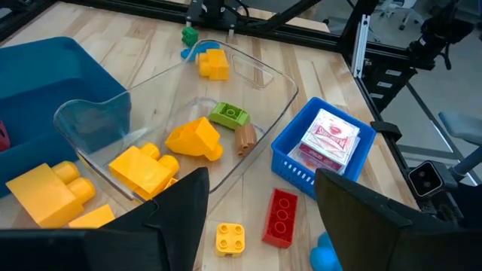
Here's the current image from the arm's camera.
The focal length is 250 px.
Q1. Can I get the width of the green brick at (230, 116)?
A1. 1.5 inches.

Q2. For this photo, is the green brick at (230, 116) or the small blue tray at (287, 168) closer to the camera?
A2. The small blue tray.

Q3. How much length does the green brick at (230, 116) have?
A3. 2.4 inches.

